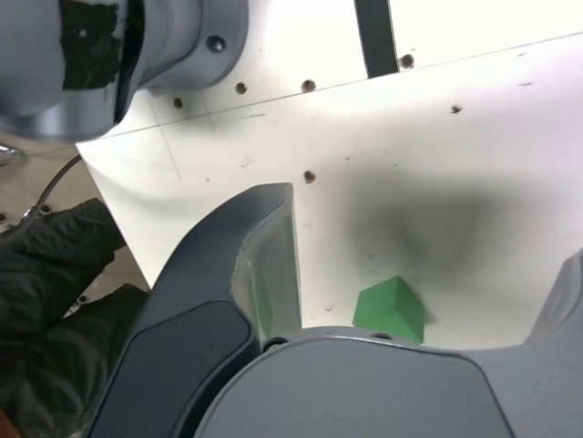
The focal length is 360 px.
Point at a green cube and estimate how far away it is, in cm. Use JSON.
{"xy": [389, 307], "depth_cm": 27.1}
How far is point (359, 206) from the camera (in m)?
0.276
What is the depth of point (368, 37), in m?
0.217
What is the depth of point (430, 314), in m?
0.305
